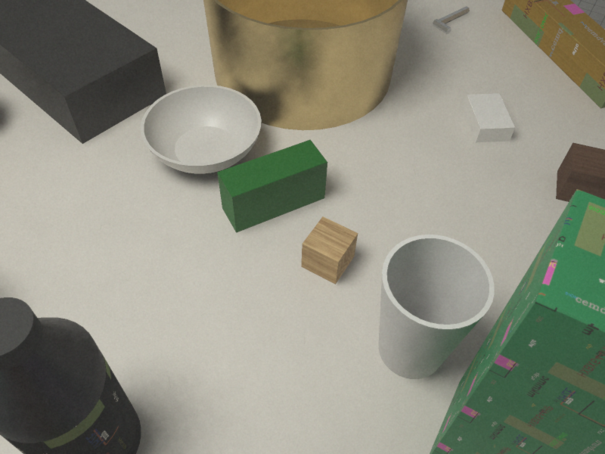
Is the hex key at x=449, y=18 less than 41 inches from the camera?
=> yep
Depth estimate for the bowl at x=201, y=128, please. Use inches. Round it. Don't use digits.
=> twenty-two inches
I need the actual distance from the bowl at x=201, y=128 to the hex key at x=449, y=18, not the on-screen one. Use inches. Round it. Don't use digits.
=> thirteen inches
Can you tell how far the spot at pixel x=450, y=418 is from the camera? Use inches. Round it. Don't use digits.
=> thirteen inches
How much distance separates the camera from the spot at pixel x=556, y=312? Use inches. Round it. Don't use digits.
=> eight inches
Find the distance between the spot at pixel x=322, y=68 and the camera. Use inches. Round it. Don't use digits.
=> twenty inches
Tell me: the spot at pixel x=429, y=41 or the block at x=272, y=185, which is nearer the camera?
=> the block at x=272, y=185
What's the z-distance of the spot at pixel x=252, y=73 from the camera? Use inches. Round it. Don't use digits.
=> twenty-one inches
